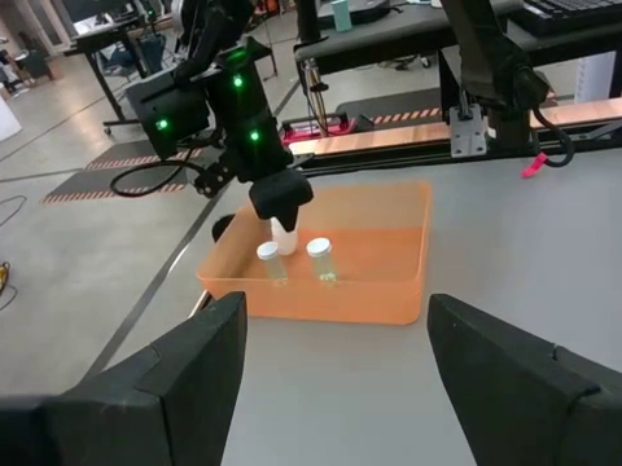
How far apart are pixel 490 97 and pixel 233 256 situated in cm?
40.7

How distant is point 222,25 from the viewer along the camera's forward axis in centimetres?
35.8

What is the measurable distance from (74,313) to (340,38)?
181.2cm

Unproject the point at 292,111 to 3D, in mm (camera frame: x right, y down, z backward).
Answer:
(-152, -963, -3345)

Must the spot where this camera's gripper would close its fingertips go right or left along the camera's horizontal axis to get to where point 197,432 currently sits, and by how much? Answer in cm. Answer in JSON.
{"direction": "left", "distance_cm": 2.7}

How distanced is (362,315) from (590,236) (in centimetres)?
26.7

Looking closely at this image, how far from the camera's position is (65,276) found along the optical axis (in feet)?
7.462

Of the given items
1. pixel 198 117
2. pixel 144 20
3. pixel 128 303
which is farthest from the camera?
pixel 144 20

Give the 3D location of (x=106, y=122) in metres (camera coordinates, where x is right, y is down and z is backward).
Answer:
(-2.107, -1.142, -4.266)

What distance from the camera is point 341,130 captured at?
6.297 feet

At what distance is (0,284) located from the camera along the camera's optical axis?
235.6cm

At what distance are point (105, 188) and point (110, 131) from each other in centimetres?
138.9

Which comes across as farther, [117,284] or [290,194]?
[117,284]

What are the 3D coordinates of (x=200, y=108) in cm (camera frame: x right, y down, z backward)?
(-10.6, -11.9, -39.8)

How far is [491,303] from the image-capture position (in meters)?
0.425

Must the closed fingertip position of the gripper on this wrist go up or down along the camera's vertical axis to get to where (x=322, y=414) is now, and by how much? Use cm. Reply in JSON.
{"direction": "down", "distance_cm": 14.3}

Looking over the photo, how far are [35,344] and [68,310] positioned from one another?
215 millimetres

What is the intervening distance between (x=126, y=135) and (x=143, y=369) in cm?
442.1

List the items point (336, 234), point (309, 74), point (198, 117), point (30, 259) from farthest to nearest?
point (30, 259) > point (309, 74) > point (336, 234) > point (198, 117)

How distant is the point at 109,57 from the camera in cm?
421.8

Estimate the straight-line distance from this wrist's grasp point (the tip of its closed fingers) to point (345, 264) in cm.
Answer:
41.8

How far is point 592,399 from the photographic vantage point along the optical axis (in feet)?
0.188

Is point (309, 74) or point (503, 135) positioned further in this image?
point (309, 74)

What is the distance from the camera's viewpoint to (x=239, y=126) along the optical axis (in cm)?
41.7

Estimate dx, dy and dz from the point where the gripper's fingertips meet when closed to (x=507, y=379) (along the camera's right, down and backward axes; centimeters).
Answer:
(2.7, 0.5, 3.6)

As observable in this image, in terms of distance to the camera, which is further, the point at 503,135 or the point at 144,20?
the point at 144,20

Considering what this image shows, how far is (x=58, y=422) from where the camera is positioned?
3.6 centimetres
